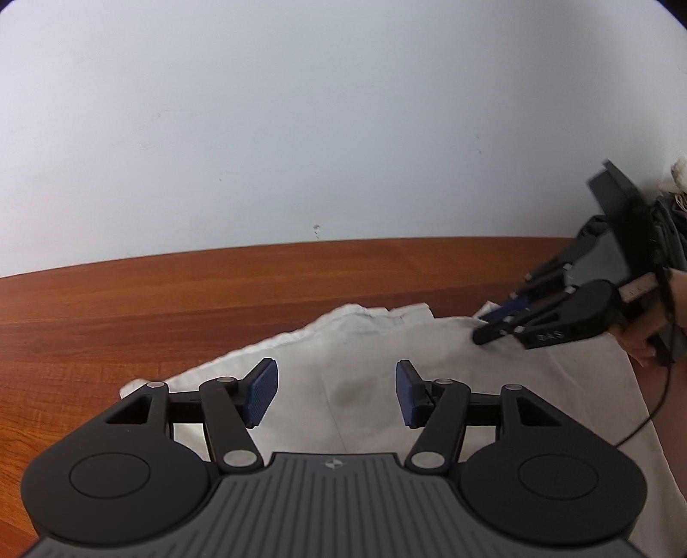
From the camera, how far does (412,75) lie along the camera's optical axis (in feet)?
0.935

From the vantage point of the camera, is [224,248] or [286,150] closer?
[286,150]

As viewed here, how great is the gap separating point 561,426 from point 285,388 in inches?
8.40

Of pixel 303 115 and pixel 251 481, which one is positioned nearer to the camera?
pixel 251 481

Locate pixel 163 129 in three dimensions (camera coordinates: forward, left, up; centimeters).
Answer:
(26.6, 18.4, 16.6)

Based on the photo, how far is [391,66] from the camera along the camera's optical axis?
0.275 metres

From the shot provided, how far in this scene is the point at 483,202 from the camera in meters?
0.424

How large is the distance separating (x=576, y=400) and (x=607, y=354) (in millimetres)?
106

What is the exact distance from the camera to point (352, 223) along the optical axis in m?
0.404

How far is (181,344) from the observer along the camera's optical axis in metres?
0.271

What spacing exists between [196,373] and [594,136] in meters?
0.648

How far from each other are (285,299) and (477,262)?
25.6 cm

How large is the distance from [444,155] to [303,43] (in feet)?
0.711

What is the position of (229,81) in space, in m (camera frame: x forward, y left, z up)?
(0.253, 0.109, 0.205)

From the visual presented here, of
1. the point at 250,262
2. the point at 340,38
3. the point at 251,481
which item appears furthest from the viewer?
the point at 250,262

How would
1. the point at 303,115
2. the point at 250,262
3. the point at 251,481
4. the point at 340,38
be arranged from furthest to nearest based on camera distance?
the point at 250,262 > the point at 303,115 > the point at 340,38 > the point at 251,481

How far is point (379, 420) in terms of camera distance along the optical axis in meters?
0.232

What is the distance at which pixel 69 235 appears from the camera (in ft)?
0.985

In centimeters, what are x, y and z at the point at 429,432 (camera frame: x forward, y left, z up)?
(7.1, -2.2, -3.5)

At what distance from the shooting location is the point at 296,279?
1.147 ft

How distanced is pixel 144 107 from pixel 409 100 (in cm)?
28.4

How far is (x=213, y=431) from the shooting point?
2.75 inches

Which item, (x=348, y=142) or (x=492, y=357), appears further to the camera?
(x=348, y=142)
